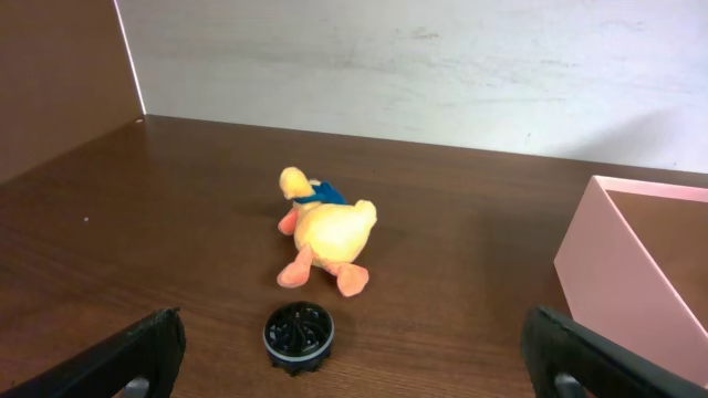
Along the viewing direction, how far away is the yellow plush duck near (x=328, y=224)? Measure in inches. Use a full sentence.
The range from the camera to the yellow plush duck near (x=328, y=224) is 12.7 inches.
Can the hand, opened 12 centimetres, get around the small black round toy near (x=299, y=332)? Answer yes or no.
Yes.
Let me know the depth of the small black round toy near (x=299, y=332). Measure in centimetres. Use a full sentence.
The depth of the small black round toy near (x=299, y=332) is 25.9 centimetres.
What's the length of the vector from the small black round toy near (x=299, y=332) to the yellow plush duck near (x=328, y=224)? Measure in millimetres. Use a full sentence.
The segment joining the small black round toy near (x=299, y=332) and the yellow plush duck near (x=328, y=224) has a length of 98 millimetres.
